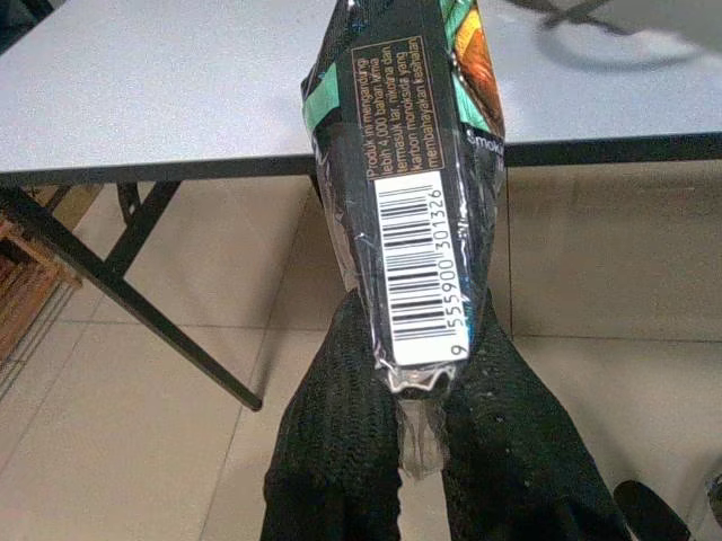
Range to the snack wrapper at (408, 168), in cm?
7.4 cm
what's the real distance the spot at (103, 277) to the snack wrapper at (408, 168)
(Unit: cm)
59.3 cm
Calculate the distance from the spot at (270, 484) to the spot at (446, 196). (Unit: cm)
4.8 cm
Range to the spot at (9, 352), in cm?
107.2 cm
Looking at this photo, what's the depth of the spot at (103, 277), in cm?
56.5 cm
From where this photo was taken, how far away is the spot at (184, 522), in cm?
82.3 cm
